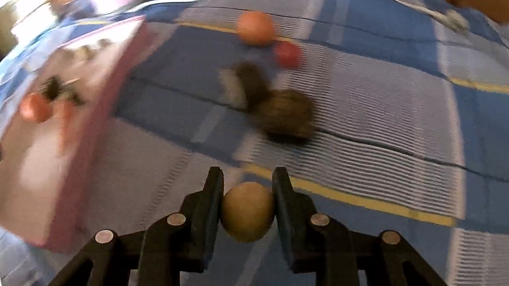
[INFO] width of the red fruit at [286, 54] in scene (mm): 27
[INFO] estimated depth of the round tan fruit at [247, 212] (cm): 9
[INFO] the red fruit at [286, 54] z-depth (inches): 9
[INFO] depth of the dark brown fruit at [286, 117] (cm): 16
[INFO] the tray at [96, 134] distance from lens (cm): 19
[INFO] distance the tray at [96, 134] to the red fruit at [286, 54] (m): 0.19
